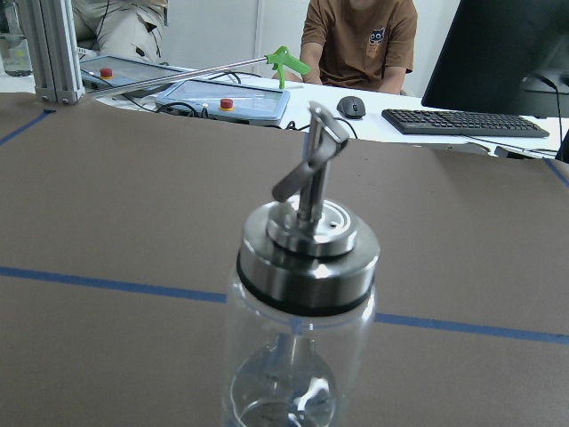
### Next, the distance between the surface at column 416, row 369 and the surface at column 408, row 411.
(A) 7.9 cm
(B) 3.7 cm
(B) 3.7 cm

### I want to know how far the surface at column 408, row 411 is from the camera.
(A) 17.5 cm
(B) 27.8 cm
(B) 27.8 cm

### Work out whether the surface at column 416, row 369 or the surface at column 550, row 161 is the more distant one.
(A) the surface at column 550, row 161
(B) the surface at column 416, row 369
(A) the surface at column 550, row 161

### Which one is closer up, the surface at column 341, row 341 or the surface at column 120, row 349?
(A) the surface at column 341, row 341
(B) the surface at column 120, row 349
(A) the surface at column 341, row 341

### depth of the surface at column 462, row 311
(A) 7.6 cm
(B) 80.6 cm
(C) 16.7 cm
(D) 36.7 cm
(D) 36.7 cm

